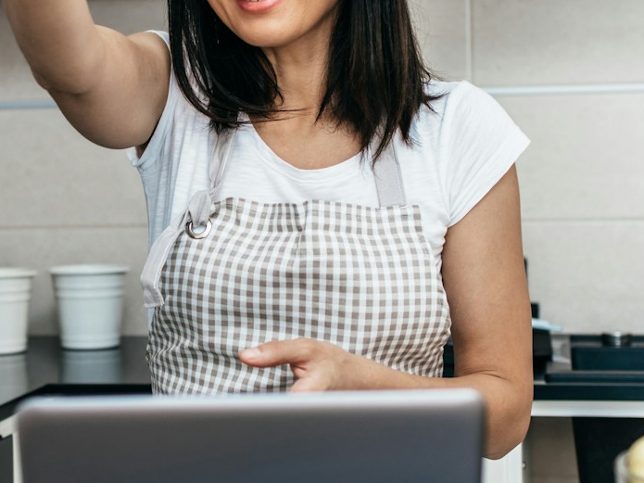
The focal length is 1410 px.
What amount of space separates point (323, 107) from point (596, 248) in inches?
45.3

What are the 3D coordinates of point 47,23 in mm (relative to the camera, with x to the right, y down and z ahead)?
(-235, -187, 1189)

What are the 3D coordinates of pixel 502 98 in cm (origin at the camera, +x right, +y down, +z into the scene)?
(32, -26, 257)

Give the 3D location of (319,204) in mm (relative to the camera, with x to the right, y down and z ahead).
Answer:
(-4, -39, 1491)

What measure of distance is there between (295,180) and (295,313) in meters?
0.15

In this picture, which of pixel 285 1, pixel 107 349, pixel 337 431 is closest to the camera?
pixel 337 431

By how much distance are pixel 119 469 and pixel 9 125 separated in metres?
2.04

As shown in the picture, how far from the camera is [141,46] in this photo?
4.84 ft

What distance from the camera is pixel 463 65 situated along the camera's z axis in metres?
2.57

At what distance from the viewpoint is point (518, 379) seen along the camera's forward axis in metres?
1.46

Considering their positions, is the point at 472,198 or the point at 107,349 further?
the point at 107,349

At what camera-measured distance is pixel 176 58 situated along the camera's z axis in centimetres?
151

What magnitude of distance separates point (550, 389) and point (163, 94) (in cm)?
83

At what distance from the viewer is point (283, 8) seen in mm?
1426

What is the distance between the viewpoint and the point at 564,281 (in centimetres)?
258

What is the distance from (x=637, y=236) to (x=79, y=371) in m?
1.02

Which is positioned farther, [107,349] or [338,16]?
[107,349]

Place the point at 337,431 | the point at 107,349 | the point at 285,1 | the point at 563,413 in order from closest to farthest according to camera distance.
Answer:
the point at 337,431 → the point at 285,1 → the point at 563,413 → the point at 107,349

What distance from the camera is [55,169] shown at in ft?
8.83

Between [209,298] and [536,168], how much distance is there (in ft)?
3.94

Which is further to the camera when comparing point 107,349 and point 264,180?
point 107,349

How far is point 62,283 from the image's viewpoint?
2481 millimetres

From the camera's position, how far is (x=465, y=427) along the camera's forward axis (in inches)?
29.7
